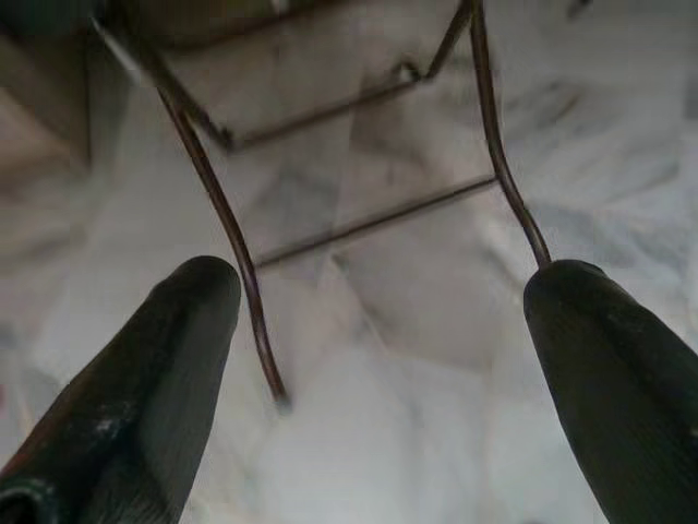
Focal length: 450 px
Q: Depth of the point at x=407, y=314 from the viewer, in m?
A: It's about 0.758 m away.
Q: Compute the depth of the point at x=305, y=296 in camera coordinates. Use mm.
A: Around 796 mm.
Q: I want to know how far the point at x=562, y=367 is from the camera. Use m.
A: It's 0.088 m away.
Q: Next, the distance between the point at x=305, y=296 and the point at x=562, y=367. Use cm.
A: 72.1 cm
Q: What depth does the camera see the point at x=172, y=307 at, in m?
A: Depth: 0.077 m.
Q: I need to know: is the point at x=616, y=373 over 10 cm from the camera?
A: No.
